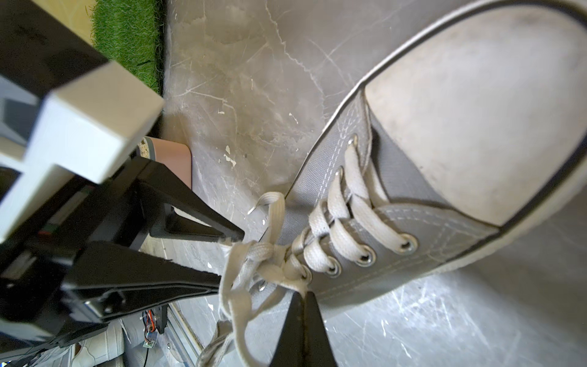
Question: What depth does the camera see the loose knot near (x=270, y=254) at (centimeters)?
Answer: ~11 cm

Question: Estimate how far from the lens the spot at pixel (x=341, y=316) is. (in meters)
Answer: ~0.15 m

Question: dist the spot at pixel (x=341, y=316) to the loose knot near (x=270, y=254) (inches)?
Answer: ~3 in

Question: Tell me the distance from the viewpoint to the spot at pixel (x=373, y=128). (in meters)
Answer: ~0.09 m

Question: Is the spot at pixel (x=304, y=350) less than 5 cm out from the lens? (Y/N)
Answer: N

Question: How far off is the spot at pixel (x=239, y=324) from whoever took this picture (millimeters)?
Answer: ~91 mm

